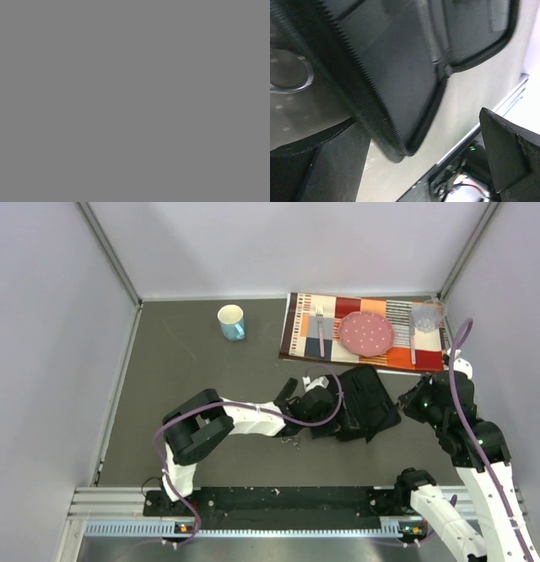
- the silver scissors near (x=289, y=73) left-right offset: left 0.075 metres
